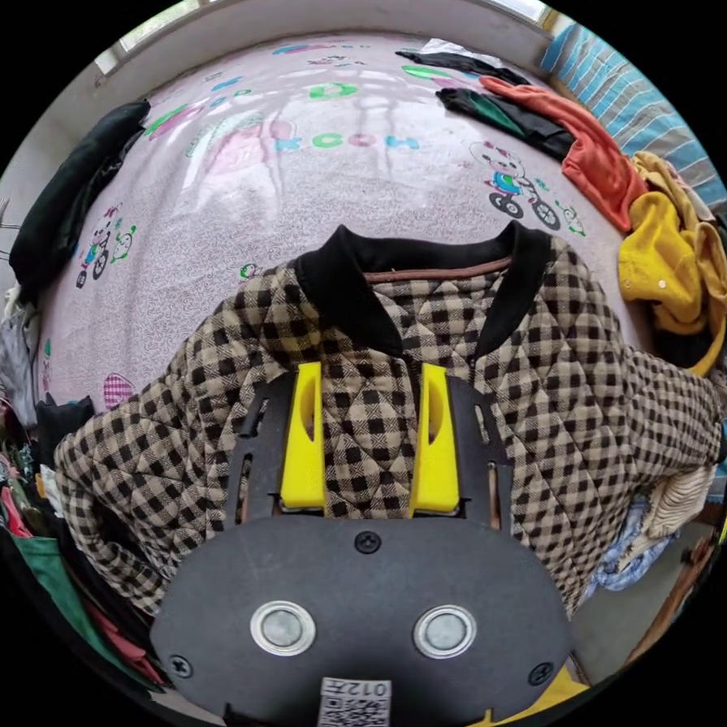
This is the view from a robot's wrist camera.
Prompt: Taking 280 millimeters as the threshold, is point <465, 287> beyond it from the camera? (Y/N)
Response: N

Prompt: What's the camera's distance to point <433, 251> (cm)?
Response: 19 centimeters

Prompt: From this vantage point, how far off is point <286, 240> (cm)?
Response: 20 centimeters

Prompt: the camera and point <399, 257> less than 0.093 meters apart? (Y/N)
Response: N

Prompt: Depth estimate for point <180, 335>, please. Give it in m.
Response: 0.19 meters

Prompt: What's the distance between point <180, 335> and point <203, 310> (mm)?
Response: 36 millimeters

